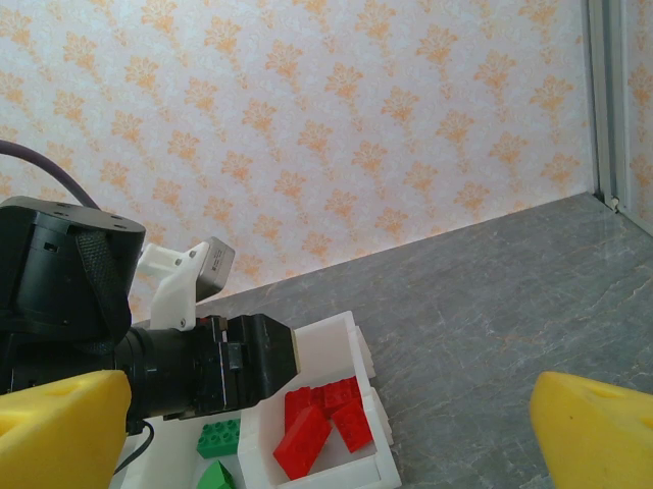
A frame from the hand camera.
The picture puts the surface at (15,129) at a depth of 665 millimetres.
As for the surface at (510,152) and the surface at (147,323), the farther away is the surface at (147,323).
The picture puts the surface at (408,176) at a depth of 667 millimetres.
A straight line from the surface at (222,189) to the surface at (147,323) would be 334 millimetres long.
Seen from the camera, the surface at (124,289) lies at a depth of 214 millimetres.
